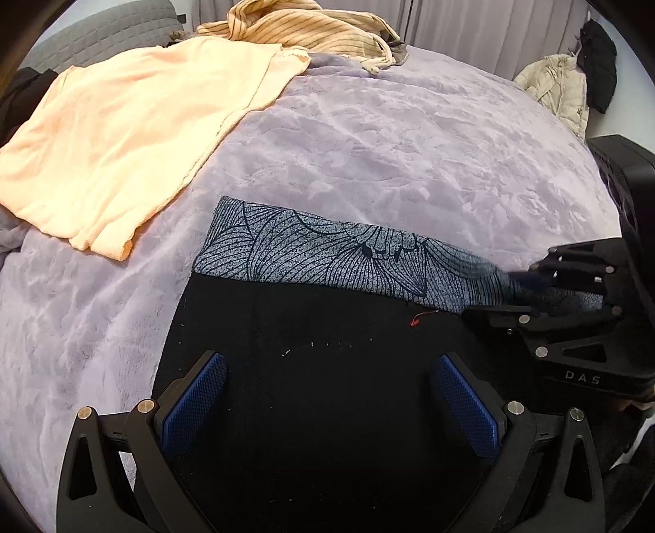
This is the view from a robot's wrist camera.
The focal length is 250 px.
> Give the pixel coordinates of the lilac blanket. Don't guess: give "missing" if it isn't shown.
(409, 156)
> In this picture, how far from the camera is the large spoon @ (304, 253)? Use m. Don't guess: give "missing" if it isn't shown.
missing
> distance from camera to pixel (207, 394)? Use m.
0.089 meters.
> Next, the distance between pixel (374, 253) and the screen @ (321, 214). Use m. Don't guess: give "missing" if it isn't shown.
missing
